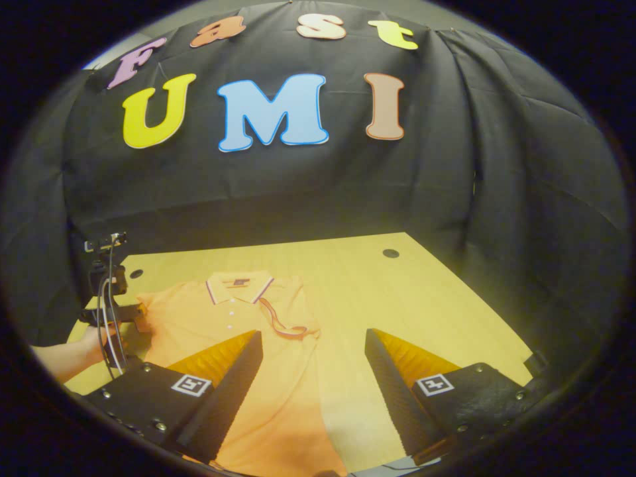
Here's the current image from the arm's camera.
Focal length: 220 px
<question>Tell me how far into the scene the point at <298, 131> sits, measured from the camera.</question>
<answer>Measured from the camera, the point at <298, 131> is 57.9 cm away.</answer>
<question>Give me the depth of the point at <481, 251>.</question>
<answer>From where the picture was taken, the point at <481, 251> is about 59.2 cm away.</answer>
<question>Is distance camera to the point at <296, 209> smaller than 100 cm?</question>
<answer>Yes.</answer>
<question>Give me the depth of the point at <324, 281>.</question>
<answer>The camera is separated from the point at <324, 281> by 51.0 cm.</answer>
